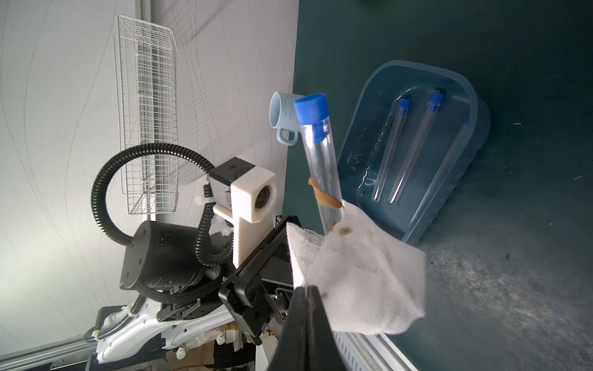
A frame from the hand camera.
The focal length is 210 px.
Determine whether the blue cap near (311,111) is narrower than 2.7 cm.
yep
